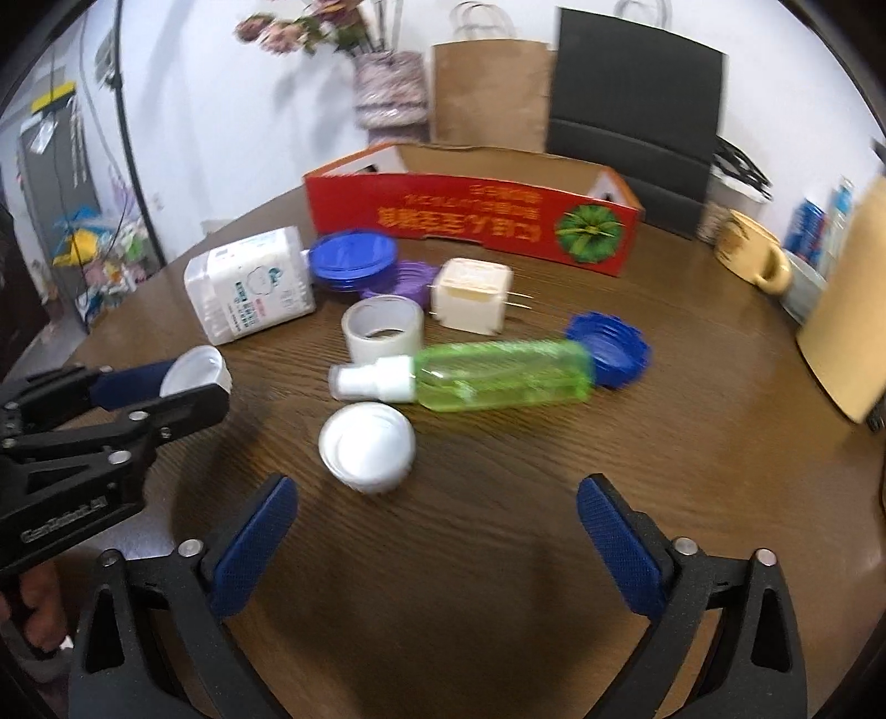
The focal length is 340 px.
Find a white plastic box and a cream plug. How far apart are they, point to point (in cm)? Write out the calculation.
White plastic box: pixel (252, 285), depth ≈ 18.9 cm
Cream plug: pixel (471, 296), depth ≈ 19.6 cm
Offset in the image plane ≈ 13.8 cm
Depth offset = 19.6 − 18.9 = 0.7 cm
Distance = √(offset in the image plane² + depth offset²) = √(13.8² + 0.7²) = 13.8 cm
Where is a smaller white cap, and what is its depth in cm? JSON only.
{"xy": [367, 440], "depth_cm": 14.3}
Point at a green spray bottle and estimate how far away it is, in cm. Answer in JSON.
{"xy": [499, 376], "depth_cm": 15.6}
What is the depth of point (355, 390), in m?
0.159
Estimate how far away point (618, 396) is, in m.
0.178
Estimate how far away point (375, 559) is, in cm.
12.1
